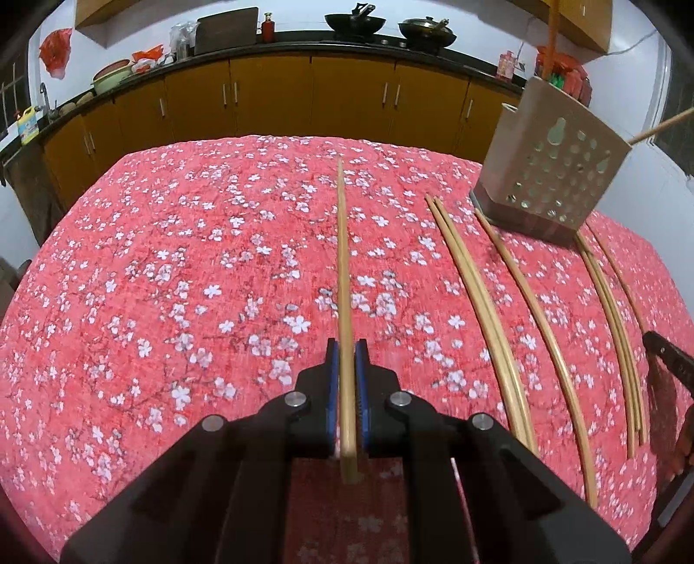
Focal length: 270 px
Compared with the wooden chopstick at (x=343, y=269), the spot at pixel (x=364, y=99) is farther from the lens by thirty-three inches.
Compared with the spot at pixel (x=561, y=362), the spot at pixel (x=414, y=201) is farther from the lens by four inches.
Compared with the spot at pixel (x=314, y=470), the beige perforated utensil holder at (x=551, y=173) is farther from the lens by three inches.
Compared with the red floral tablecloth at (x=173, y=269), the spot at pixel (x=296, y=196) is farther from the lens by two inches.
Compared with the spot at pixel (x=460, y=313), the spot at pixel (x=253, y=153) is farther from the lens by four inches.
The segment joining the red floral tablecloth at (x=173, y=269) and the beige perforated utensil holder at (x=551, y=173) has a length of twelve inches.
